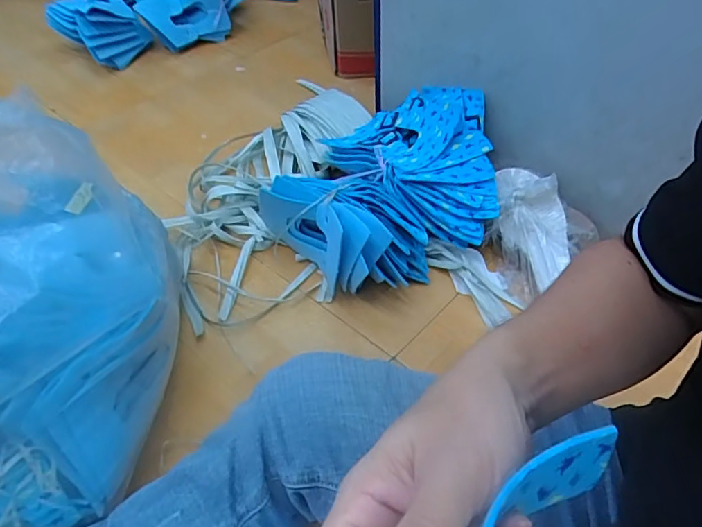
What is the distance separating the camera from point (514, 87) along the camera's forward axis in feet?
2.457

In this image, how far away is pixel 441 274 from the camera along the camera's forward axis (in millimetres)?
757

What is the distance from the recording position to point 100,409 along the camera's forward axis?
0.502m

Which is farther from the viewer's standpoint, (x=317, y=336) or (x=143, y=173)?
(x=143, y=173)

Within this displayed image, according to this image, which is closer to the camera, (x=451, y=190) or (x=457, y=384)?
(x=457, y=384)

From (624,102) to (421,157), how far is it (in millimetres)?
273

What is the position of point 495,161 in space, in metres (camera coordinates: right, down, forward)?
(0.225, -0.158, 0.813)

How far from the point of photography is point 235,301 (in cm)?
74.5

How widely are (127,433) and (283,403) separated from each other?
0.596 ft

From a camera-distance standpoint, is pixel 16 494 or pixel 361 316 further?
pixel 361 316

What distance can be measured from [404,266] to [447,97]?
283 mm

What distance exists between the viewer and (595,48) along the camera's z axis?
582 millimetres

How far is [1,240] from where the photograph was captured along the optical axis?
16.09 inches

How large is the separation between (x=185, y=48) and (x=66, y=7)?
0.804ft

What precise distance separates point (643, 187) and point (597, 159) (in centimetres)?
7.1

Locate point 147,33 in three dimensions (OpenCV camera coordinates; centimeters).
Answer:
(-46.7, -53.1, 127.1)

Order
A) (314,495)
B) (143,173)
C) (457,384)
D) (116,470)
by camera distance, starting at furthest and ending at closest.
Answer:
(143,173) → (116,470) → (314,495) → (457,384)

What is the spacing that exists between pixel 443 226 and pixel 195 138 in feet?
1.891

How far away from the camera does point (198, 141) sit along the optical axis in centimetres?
105.9

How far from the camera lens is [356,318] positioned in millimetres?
721

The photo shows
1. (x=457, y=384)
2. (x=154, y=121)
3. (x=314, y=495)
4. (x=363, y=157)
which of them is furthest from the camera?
(x=154, y=121)

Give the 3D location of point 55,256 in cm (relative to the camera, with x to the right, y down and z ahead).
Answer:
(-21.4, -0.5, 40.5)

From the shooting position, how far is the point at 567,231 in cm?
70.7
